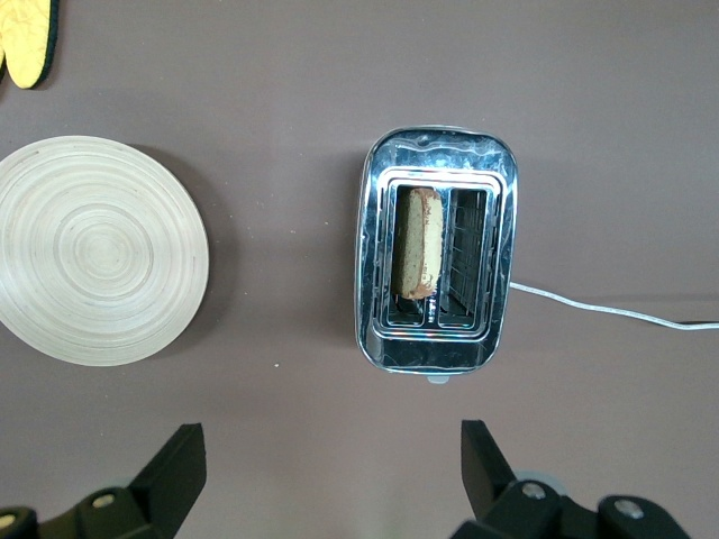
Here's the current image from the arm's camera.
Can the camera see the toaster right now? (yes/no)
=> Yes
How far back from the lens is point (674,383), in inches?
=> ~25.5in
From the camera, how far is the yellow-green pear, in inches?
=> There isn't a yellow-green pear in this view.
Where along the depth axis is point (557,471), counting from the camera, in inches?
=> ~26.4in
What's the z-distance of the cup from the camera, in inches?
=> I can't tell, because I don't see any cup.
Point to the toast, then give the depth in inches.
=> (419,241), 15.6in
